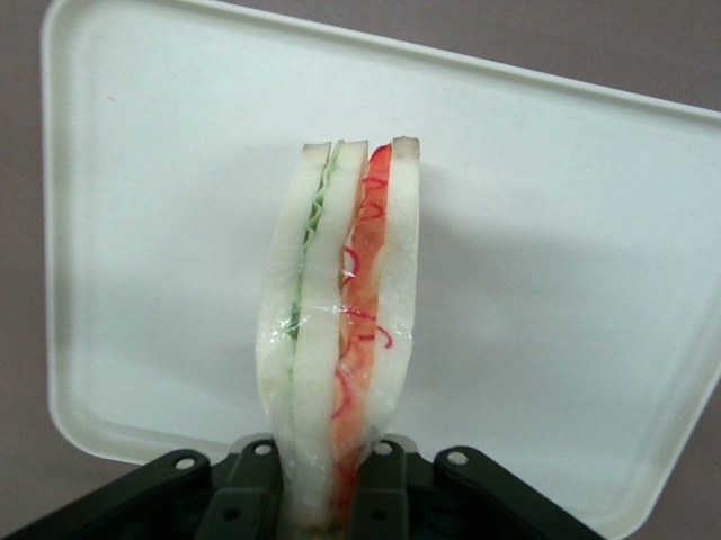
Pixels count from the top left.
sandwich pixel: (x=338, y=326)
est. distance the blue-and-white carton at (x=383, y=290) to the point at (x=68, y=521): Not in this picture
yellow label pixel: Not found
tray visible: True
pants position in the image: Not in this picture
